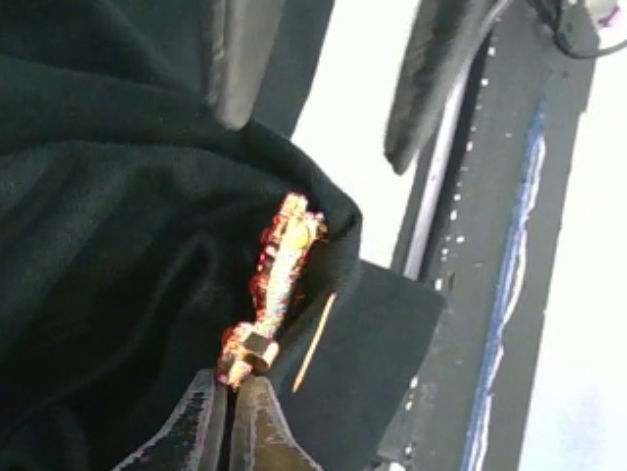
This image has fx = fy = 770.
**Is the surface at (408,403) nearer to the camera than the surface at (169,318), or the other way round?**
the surface at (169,318)

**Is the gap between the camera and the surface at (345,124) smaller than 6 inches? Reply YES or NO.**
NO

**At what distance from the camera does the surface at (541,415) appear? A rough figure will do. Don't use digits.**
eighteen inches

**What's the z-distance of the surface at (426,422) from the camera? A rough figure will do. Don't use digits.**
fifteen inches

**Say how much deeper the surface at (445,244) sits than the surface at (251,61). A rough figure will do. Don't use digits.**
ten inches

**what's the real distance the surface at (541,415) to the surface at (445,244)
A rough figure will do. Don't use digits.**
six inches

